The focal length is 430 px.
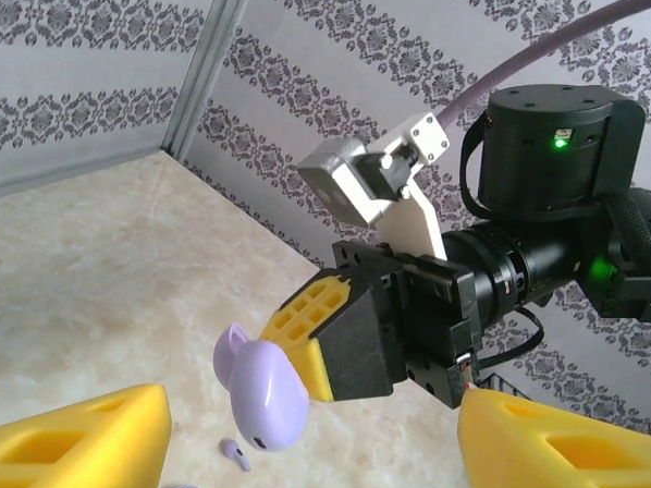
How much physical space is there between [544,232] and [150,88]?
0.636m

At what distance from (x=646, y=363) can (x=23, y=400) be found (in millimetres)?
823

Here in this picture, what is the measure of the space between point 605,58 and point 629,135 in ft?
1.435

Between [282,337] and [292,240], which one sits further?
[292,240]

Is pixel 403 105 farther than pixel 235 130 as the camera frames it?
No

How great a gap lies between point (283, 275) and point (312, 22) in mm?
392

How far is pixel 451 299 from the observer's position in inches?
7.69

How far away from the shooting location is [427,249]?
0.715ft

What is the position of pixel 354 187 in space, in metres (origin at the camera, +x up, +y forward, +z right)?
(0.026, 0.204, 0.014)

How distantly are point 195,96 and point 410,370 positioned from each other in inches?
26.79

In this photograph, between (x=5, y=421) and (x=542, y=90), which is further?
(x=5, y=421)

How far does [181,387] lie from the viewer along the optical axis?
0.438m

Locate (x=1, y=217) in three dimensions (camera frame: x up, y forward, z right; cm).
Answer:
(3.1, 47.7, -37.3)

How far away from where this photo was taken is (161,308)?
499 millimetres

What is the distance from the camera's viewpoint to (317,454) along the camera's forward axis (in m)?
0.461

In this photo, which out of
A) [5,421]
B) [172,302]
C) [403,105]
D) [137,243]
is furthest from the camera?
[403,105]

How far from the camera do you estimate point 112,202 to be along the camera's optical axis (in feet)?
1.946

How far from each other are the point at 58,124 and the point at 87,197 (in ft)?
0.334

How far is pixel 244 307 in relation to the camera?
572 mm

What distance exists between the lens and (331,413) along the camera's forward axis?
514 millimetres

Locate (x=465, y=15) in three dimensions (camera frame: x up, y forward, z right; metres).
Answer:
(0.310, 0.590, 0.190)

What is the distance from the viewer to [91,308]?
45.1 cm

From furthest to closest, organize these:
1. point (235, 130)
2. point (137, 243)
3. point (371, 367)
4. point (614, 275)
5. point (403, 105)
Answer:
1. point (235, 130)
2. point (403, 105)
3. point (137, 243)
4. point (614, 275)
5. point (371, 367)
